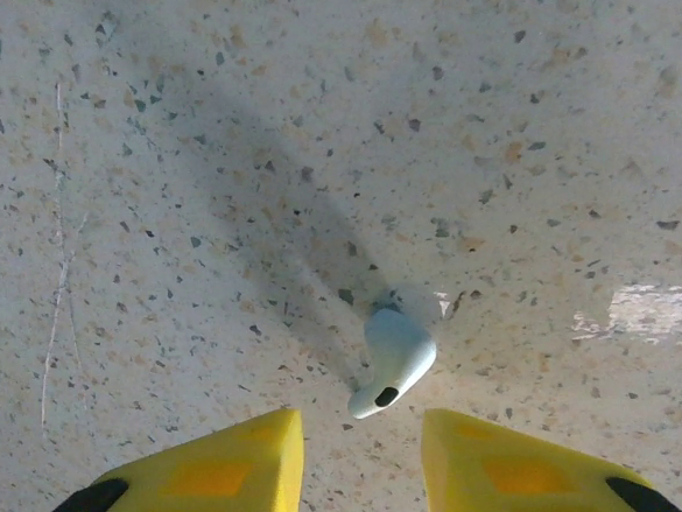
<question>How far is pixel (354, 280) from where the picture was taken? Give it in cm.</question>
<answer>10.2 centimeters</answer>
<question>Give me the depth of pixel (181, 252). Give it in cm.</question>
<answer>11.4 centimeters</answer>
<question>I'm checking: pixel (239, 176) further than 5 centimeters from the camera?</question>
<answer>Yes</answer>
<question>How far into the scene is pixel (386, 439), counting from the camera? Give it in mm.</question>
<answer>119 millimeters</answer>
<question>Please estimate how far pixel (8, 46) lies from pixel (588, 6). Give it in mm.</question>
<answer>119 millimeters</answer>
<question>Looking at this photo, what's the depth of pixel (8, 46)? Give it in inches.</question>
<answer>4.1 inches</answer>
